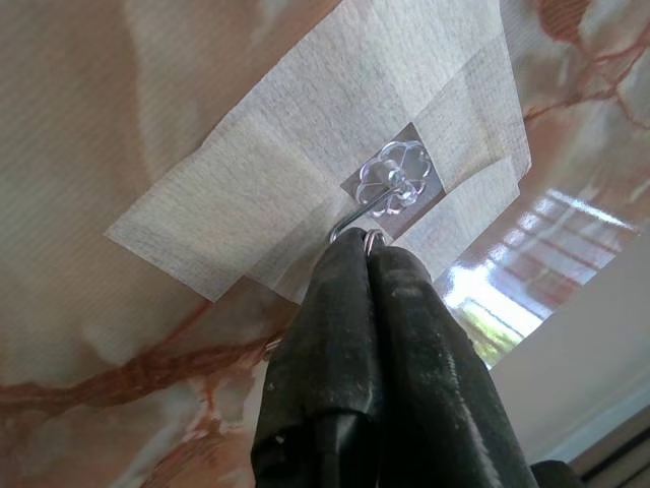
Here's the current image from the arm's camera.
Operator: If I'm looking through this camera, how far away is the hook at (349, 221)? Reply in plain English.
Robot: 11 centimetres or so.
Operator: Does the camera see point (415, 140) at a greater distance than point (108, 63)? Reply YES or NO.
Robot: YES
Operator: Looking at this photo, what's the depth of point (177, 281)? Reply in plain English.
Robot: Looks like 10 centimetres.
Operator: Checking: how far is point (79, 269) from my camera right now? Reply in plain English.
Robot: Close to 9 centimetres.
